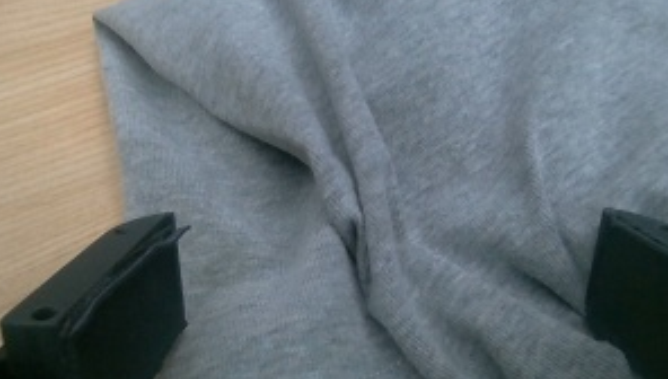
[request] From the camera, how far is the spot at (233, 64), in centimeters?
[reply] Roughly 12.1 centimetres from the viewpoint.
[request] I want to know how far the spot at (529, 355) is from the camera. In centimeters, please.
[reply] The camera is 8.8 centimetres from the spot at (529, 355).
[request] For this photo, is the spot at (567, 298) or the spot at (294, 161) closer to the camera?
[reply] That's the spot at (567, 298).
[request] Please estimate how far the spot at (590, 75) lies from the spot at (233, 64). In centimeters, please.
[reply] Somewhere around 8.7 centimetres.
